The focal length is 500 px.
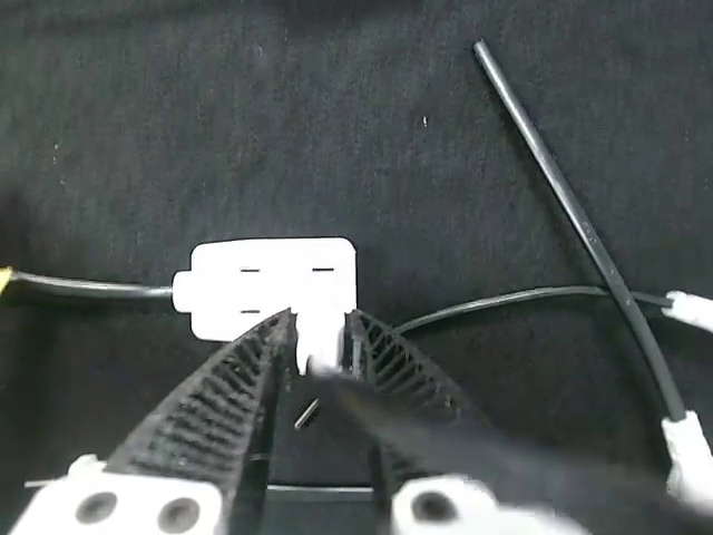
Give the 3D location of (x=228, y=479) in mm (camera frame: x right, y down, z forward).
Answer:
(-19, 35, 80)

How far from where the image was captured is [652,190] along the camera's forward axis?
0.16 meters

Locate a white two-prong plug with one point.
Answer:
(322, 342)

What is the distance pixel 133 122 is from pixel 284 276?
7.7cm

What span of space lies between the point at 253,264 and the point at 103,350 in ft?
0.21

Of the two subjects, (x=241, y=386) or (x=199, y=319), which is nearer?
(x=241, y=386)

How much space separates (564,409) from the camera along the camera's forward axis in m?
0.16

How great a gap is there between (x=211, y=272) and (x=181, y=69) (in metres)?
0.07

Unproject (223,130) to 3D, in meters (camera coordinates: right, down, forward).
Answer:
(-0.042, -0.043, 0.167)

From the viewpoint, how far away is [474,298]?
16.3cm

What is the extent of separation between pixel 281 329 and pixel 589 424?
107 mm

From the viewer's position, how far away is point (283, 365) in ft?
0.38

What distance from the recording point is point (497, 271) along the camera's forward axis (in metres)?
0.16

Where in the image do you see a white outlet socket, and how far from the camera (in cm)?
(269, 289), 14.6 cm

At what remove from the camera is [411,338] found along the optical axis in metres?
0.16

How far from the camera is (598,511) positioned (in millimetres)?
72

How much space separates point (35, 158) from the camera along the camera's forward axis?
0.17m

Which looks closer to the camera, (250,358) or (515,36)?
(250,358)

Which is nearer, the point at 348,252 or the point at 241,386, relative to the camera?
the point at 241,386
